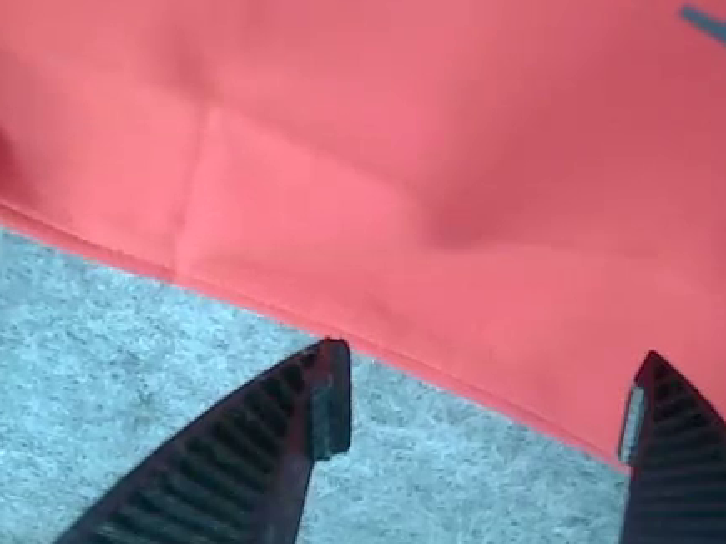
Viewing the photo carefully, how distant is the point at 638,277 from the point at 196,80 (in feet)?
0.317

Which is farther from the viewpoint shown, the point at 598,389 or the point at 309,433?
the point at 598,389

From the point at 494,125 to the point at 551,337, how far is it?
2.20 inches

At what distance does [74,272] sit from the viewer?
177mm

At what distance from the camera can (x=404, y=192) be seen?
5.88 inches

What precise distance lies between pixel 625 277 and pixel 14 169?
0.128m

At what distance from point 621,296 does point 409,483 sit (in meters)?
0.086

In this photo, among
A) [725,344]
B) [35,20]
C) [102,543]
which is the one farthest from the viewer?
[725,344]

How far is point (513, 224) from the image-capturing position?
15.0 centimetres

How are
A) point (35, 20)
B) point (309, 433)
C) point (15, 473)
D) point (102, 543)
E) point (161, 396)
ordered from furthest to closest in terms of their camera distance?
point (15, 473) > point (161, 396) > point (35, 20) > point (309, 433) > point (102, 543)

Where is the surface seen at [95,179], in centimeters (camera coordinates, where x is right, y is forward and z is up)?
(-5.5, 15.8, 1.9)

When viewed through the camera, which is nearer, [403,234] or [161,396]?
[403,234]

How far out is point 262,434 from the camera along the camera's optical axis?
0.345ft

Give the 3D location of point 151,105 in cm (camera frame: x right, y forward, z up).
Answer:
(-4.0, 14.5, 3.2)

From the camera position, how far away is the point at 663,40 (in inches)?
4.81

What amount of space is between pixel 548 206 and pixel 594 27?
0.120ft

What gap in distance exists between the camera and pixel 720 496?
9.0cm

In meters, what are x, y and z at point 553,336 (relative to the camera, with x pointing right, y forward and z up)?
(0.043, 0.168, -0.015)

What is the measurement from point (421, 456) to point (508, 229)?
7.9cm

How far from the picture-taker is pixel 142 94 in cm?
14.3

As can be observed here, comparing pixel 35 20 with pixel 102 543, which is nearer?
pixel 102 543

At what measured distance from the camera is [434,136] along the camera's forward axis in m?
0.140

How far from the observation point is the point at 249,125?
145 millimetres
